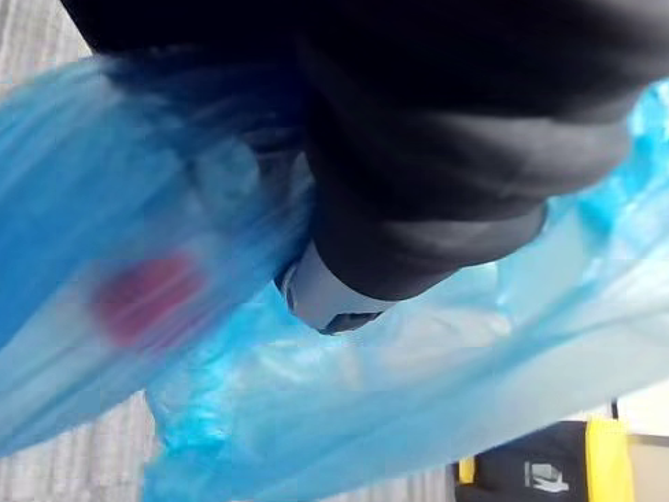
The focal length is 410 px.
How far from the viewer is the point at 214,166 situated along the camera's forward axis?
0.097m

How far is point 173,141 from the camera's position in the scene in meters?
0.096

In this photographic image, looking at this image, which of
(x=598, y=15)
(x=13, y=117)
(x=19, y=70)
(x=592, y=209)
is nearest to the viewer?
(x=598, y=15)

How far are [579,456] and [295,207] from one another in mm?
1356

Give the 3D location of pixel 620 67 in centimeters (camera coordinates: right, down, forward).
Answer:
(3.3, -2.1, 4.8)

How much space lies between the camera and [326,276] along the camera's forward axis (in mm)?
99

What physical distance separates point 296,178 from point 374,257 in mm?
31

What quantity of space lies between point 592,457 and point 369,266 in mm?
1350

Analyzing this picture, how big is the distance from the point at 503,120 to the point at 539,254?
0.100 metres

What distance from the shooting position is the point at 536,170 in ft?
0.183

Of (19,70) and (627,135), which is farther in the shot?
(19,70)

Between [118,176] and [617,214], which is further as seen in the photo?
[617,214]

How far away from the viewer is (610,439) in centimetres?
121.1

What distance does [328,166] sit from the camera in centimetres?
7.0

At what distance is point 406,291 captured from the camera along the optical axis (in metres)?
0.089

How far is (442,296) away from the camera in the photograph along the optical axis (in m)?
0.138

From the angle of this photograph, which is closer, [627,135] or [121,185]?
[627,135]

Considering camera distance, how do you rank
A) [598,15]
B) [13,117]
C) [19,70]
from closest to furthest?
[598,15]
[13,117]
[19,70]

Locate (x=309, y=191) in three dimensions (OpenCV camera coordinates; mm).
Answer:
(-6, -14, 96)

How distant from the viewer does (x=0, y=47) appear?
553 millimetres

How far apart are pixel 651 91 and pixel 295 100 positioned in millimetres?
119

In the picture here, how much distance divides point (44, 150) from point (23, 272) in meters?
0.033

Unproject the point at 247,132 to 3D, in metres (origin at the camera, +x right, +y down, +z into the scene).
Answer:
(-0.020, -0.027, 0.093)
